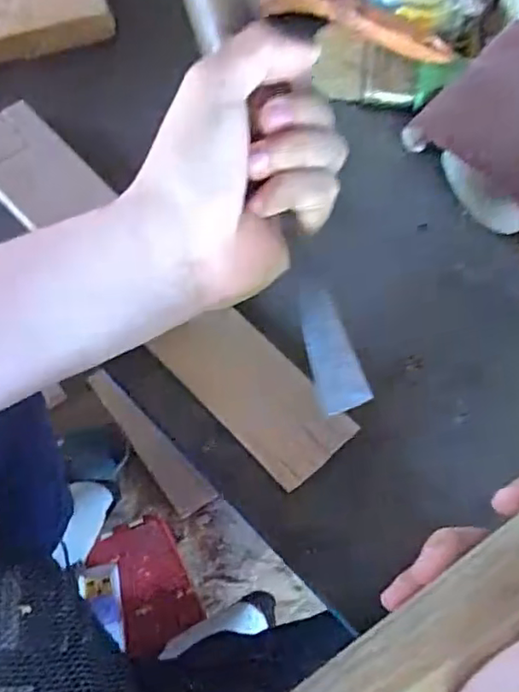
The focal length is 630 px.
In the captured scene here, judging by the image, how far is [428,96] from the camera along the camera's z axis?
16.00 inches

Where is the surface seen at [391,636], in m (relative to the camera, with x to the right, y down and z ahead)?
(0.045, 0.100, 0.206)

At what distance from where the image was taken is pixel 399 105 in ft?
1.356

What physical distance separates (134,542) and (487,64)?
2.153 ft

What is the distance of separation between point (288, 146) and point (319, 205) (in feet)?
0.093

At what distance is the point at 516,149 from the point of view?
0.372 meters

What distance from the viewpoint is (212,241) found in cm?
26.7

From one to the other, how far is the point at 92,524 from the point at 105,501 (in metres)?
0.038

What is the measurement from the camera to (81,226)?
0.880 ft

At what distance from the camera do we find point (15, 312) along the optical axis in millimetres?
264

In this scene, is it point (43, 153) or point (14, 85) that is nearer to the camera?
point (43, 153)

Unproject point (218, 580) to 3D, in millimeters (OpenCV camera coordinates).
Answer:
(-67, 384, 985)

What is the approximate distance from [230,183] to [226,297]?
48 millimetres

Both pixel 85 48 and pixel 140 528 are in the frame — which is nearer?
pixel 85 48

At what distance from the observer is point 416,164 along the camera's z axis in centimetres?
40.1

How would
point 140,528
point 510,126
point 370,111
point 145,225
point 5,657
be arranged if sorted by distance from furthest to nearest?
1. point 140,528
2. point 370,111
3. point 510,126
4. point 5,657
5. point 145,225

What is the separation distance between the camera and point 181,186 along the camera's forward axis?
10.51 inches

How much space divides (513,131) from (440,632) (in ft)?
0.941

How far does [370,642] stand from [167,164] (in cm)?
20.1

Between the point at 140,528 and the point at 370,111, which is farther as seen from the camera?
the point at 140,528

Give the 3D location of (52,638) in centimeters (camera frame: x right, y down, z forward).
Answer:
(-12.4, 17.4, 35.2)

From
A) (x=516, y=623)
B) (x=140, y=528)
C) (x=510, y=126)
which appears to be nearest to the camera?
(x=516, y=623)
